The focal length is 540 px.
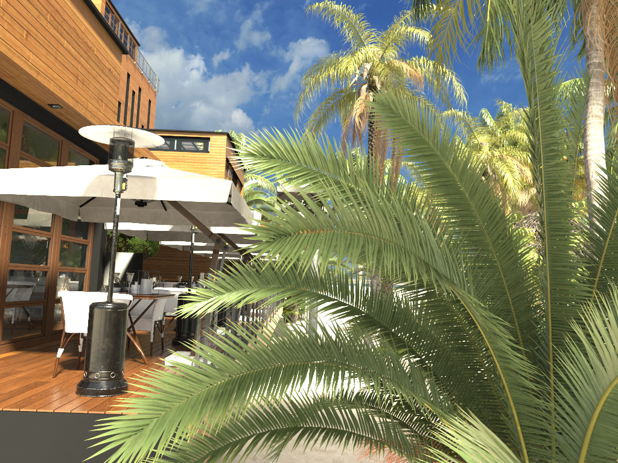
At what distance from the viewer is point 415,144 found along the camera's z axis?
4.21m

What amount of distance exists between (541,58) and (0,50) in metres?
4.79

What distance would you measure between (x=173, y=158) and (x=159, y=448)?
21.1 metres

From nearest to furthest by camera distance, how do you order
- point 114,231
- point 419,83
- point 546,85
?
point 546,85 < point 114,231 < point 419,83

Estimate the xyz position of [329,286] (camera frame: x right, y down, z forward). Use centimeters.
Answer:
(15, 47, 386)

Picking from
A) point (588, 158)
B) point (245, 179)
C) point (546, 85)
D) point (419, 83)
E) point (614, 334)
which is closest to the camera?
point (614, 334)

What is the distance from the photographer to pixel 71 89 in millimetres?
6538

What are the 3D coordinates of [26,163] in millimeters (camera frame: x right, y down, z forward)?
(-3462, -714, 6552)

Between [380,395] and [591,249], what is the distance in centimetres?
213

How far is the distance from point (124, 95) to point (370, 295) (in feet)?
110

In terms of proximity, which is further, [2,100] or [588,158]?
[588,158]

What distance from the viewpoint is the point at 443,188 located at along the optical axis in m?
4.01

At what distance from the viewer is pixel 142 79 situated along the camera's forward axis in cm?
3754

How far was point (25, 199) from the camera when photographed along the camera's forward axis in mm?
5901

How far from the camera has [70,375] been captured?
197 inches

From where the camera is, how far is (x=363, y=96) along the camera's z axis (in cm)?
1949

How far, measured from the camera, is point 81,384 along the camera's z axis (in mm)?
4227

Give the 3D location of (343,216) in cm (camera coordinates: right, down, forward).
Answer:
(14, -2, 222)

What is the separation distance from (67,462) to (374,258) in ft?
9.42

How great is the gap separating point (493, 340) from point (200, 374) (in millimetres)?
1530

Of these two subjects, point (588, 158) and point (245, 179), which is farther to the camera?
point (245, 179)

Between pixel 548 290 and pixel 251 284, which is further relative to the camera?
pixel 251 284

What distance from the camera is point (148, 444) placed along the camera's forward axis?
229cm
